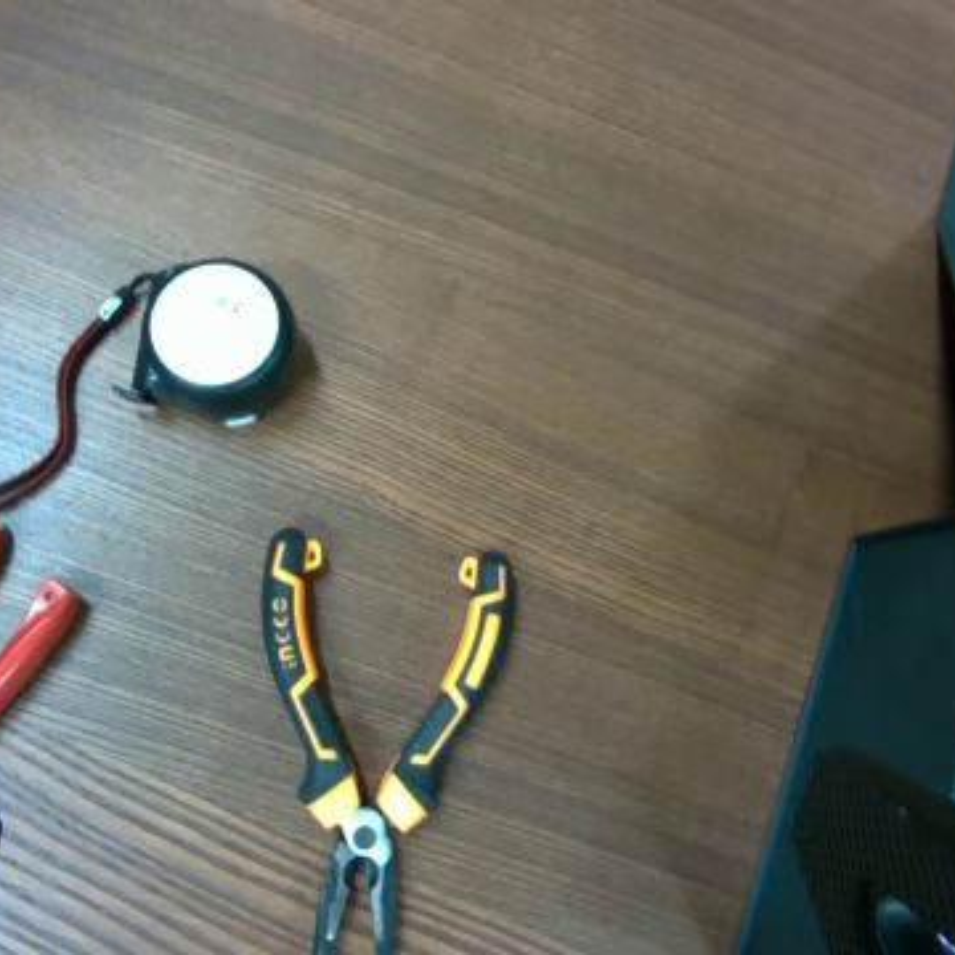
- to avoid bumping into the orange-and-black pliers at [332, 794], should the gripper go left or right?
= right
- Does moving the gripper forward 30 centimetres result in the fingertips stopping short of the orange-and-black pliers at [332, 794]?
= no
